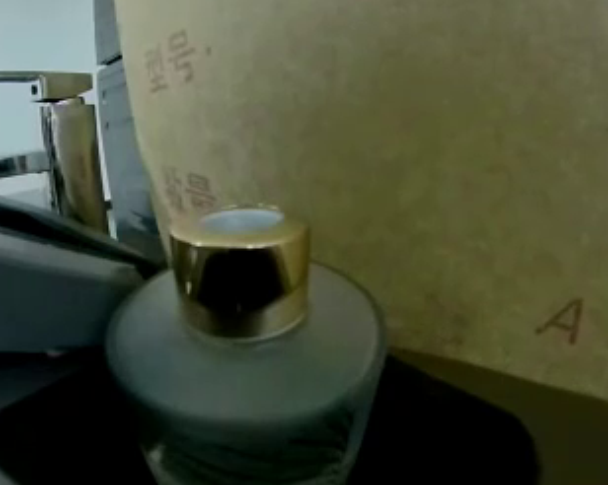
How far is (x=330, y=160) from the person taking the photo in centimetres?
9.6

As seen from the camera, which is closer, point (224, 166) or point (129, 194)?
point (224, 166)

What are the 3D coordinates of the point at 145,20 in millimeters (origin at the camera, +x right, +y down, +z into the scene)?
(-84, -121, 121)

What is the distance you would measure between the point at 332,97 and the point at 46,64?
97.66 inches

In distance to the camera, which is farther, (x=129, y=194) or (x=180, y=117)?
(x=129, y=194)

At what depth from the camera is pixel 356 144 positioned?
88 mm

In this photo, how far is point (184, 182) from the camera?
6.20 inches

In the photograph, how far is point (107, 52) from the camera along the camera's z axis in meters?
0.61

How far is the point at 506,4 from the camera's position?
4.9 centimetres

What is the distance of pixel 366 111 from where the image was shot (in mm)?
82

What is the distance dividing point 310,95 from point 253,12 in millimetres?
38

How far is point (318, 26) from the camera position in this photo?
2.99 inches

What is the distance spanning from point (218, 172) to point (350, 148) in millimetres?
71

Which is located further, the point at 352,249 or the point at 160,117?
the point at 160,117

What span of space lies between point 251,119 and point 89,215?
19.2 centimetres

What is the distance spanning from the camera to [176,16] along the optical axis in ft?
0.35

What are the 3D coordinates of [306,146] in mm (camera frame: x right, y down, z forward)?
(1, -33, 99)

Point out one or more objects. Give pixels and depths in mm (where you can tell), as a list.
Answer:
- bottle (245, 385)
- cardboard box (512, 62): 55 mm
